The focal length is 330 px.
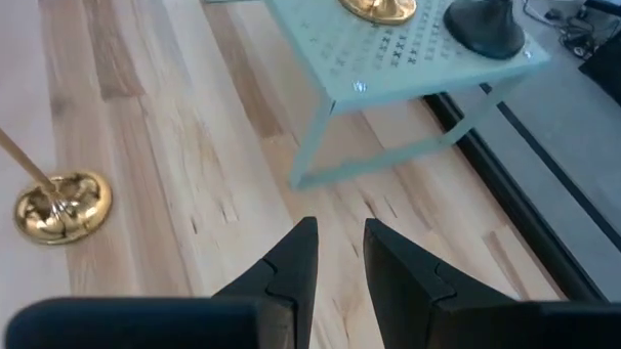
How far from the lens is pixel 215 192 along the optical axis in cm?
30.1

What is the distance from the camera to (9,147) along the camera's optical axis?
0.196 meters

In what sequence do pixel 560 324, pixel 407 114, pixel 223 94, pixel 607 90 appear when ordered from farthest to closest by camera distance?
pixel 607 90, pixel 407 114, pixel 223 94, pixel 560 324

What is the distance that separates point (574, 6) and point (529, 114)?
1440mm

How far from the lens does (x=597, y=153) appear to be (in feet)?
5.846

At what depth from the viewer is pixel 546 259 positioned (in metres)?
0.334

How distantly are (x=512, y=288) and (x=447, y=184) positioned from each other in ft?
0.385

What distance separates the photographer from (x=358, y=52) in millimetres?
228

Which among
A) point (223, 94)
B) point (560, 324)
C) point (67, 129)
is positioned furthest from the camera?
point (223, 94)

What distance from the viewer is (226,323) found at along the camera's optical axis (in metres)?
0.035

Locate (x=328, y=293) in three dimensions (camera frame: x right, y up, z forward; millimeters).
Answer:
(15, -99, 277)

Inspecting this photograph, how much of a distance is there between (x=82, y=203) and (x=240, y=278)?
0.259 metres

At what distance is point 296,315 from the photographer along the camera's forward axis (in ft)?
0.194

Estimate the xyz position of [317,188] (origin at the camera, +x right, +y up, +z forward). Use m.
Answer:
(0.006, -0.014, 0.326)

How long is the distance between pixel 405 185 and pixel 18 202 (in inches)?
13.40

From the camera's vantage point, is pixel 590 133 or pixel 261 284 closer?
pixel 261 284

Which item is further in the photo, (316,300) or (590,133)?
(590,133)

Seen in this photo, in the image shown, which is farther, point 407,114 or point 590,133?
point 590,133

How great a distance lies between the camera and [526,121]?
70.49 inches

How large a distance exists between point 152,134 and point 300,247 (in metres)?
0.285

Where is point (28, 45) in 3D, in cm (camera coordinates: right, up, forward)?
(-28.9, 13.2, 33.7)

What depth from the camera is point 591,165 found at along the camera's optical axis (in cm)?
172.2

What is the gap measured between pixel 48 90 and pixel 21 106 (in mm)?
28
